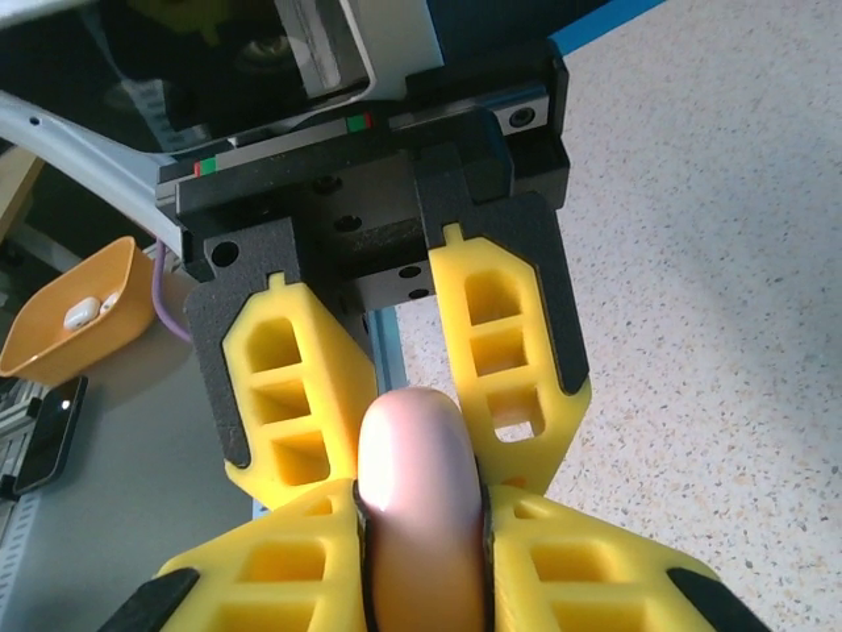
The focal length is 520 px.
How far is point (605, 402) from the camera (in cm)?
37.5
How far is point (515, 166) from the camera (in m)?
0.125
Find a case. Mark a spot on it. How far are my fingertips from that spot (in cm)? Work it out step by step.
Where the fingertips would meet: at (430, 512), depth: about 9.3 cm
Case: at (415, 461), depth: about 7.9 cm
Forward = object depth - fingertip depth = 7.9 - 9.3 = -1.4 cm
Right of the fingertips: about -0.3 cm
Down from the fingertips: about -1.3 cm
Distance = sqrt(forward^2 + right^2 + down^2) = sqrt((-1.4)^2 + (-0.3)^2 + (-1.3)^2) = 1.9 cm
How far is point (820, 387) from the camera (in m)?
0.320
